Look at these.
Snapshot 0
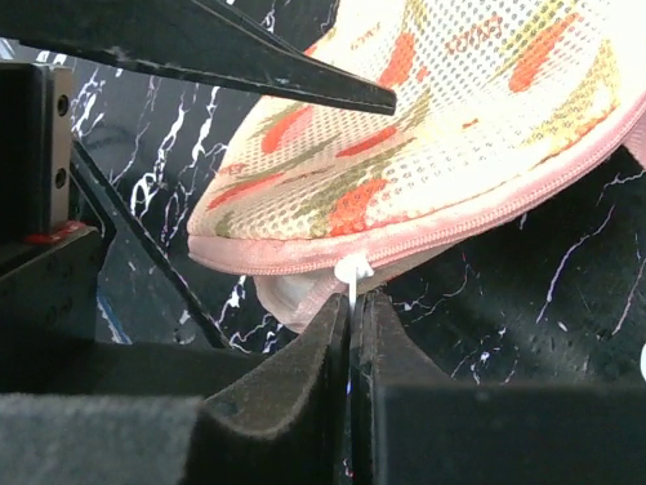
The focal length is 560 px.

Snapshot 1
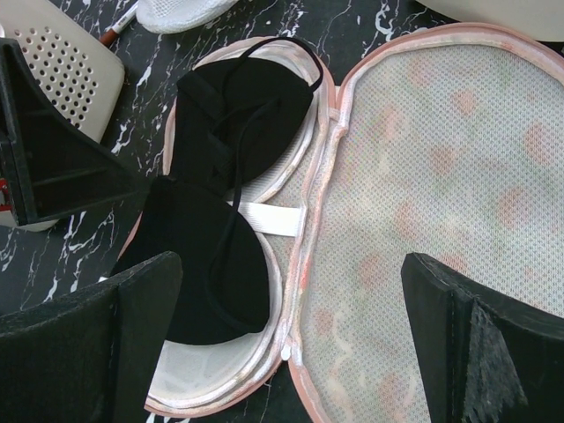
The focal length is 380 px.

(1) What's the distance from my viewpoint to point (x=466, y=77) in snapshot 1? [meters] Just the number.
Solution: 0.272
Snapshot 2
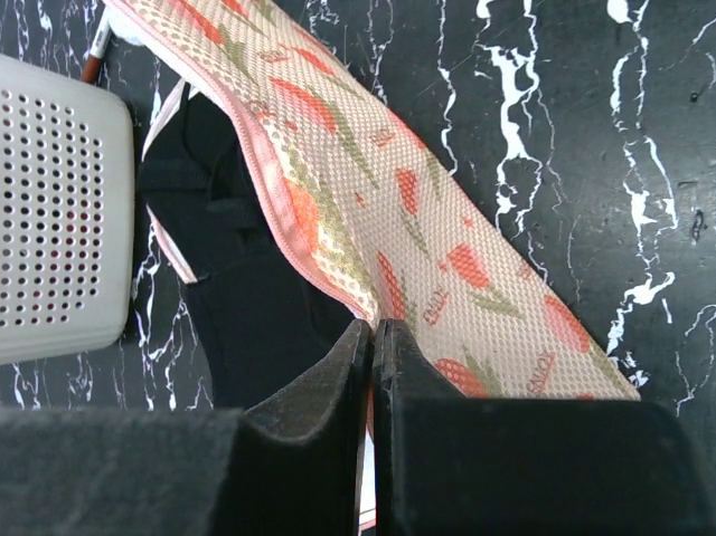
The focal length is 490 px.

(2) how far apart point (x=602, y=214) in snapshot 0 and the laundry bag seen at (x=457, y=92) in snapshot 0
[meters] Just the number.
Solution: 0.085
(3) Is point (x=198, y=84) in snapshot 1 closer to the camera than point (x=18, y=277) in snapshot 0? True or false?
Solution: false
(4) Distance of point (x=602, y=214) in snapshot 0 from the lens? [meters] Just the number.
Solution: 0.201
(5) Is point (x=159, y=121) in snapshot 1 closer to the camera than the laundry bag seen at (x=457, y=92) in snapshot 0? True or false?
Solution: false
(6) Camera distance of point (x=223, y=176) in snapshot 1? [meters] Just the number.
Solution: 0.313
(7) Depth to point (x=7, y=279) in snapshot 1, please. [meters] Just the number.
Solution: 0.478
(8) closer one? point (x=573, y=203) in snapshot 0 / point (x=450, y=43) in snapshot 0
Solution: point (x=450, y=43) in snapshot 0
